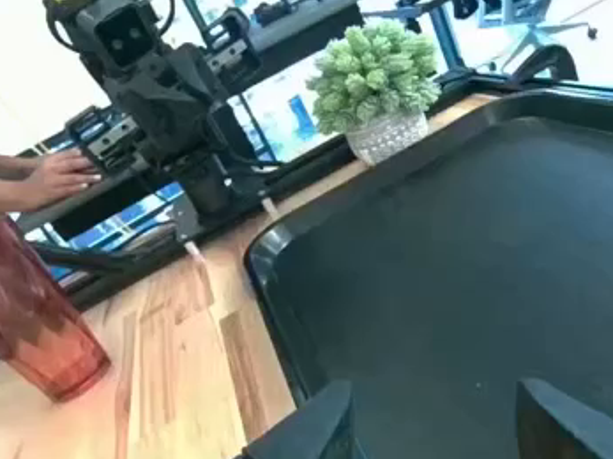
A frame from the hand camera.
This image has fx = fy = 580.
**Question:** Is the tray at x=601, y=244 leftwards compared to the claw? (yes/no)
**Answer:** no

**Question:** Is the tray at x=601, y=244 beyond where the jaws end up after a 500 mm advance along their pointing direction? (yes/no)
**Answer:** no

